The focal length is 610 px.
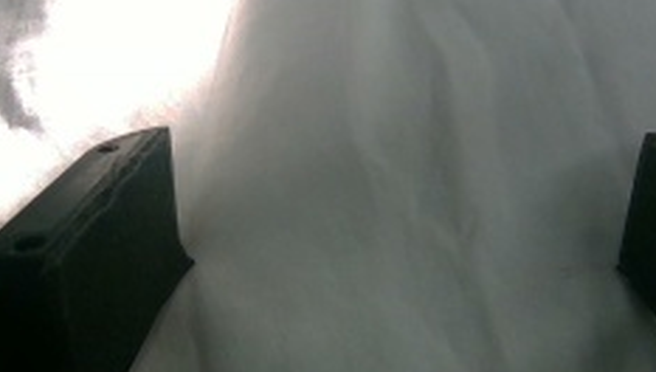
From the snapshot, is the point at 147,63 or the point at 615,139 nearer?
the point at 615,139

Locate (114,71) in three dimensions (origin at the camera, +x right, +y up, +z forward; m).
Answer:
(-0.048, 0.026, 0.136)

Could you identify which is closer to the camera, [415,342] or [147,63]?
[415,342]

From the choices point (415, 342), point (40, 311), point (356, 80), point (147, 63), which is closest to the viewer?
point (40, 311)

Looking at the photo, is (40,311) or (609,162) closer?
(40,311)

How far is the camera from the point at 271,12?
0.129 meters

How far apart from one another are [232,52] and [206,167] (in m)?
0.029

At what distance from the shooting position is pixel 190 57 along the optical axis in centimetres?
12.9

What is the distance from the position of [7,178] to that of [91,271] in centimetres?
6.0

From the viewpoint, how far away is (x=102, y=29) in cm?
14.0

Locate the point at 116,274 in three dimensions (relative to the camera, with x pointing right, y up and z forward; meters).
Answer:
(-0.026, -0.011, 0.078)

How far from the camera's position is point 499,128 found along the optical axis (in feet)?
0.359

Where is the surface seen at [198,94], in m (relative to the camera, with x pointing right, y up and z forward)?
(-0.026, 0.018, 0.121)

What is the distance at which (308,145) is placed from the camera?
0.106 metres

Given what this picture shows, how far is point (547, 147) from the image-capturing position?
108mm

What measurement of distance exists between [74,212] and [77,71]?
0.074 meters

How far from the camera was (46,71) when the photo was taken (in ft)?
0.440

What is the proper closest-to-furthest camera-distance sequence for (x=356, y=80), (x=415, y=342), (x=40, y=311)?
(x=40, y=311) < (x=415, y=342) < (x=356, y=80)

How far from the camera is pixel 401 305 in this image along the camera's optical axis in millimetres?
94

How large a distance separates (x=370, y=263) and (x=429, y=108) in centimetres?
3.3

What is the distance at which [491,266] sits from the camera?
95mm

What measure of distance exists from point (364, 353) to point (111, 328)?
35mm

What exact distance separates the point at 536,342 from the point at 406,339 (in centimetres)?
1.9
